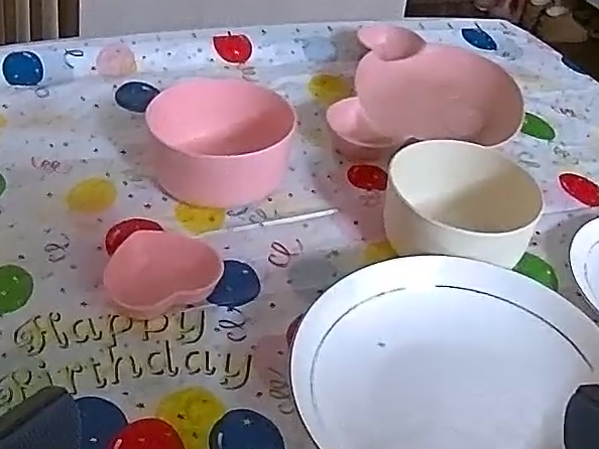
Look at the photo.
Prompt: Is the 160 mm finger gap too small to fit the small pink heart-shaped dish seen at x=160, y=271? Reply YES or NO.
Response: NO

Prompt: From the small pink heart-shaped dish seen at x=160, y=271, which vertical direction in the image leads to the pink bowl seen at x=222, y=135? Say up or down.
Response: up

